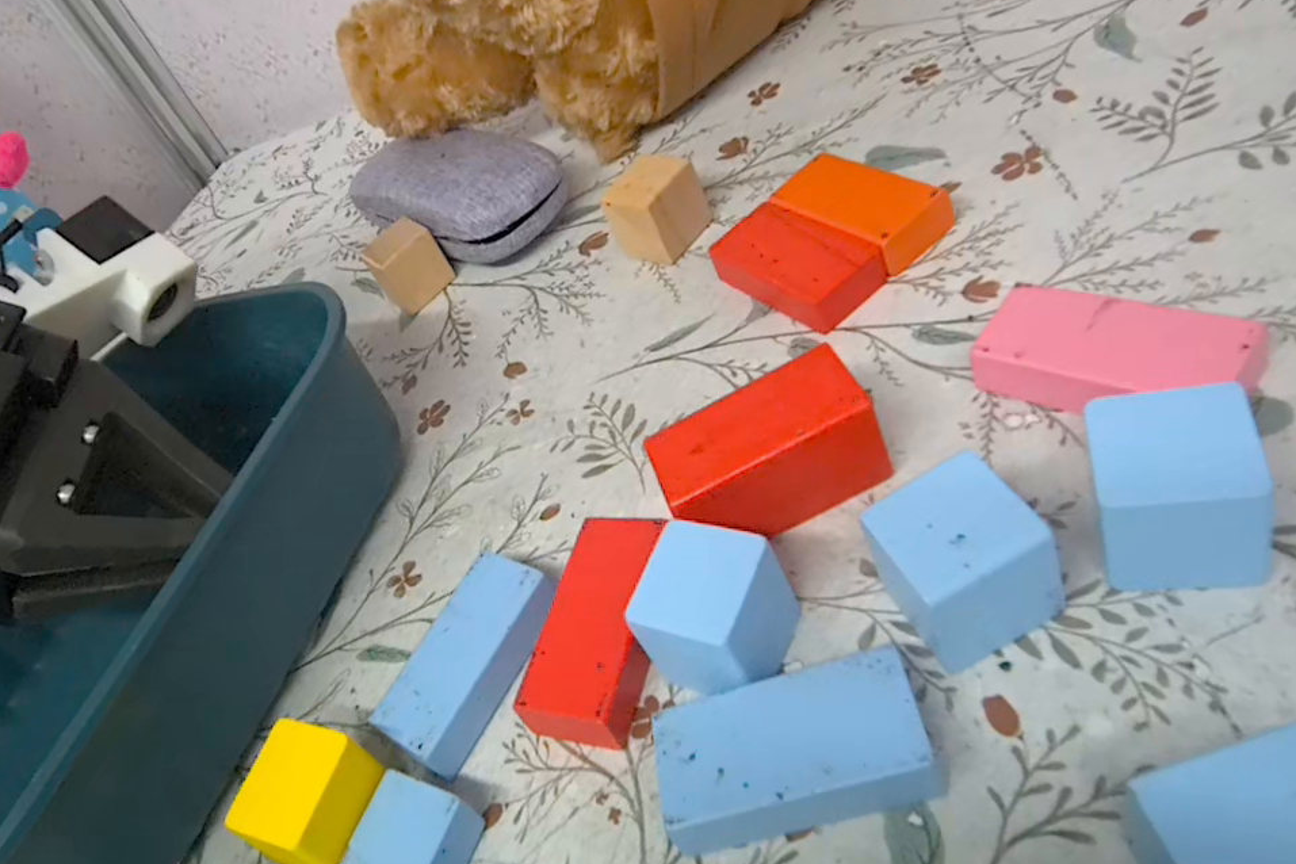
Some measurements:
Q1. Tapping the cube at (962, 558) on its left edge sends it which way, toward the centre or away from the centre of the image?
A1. away from the centre

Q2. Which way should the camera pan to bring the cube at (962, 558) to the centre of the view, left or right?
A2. right

